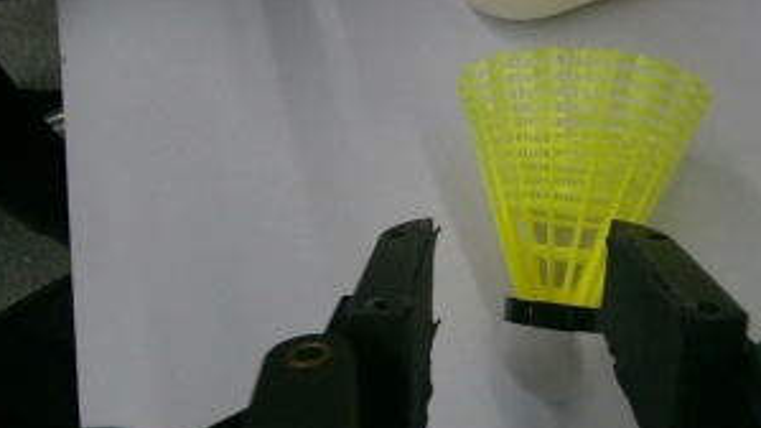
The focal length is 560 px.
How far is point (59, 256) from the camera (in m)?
0.987
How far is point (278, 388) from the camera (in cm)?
6.3
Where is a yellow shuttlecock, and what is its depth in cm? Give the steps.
Position in the image: (584, 113)
Endpoints: (585, 49), (585, 306)
Size in the image = 306 − 49 = 257 px
Actual size ≈ 5.9 cm
Distance from the camera = focal length × actual size ÷ size in the image = 560 × 5.9 ÷ 257 = 12.9 cm
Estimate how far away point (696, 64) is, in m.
0.183
